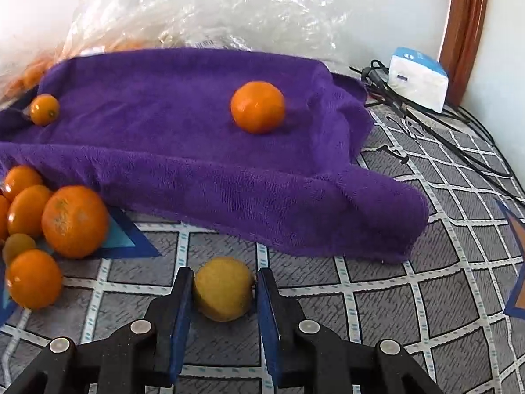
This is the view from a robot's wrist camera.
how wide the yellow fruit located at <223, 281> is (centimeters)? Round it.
2 cm
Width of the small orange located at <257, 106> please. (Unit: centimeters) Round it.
4 cm
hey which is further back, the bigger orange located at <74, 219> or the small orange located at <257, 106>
the small orange
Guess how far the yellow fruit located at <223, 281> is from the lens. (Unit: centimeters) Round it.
10 cm
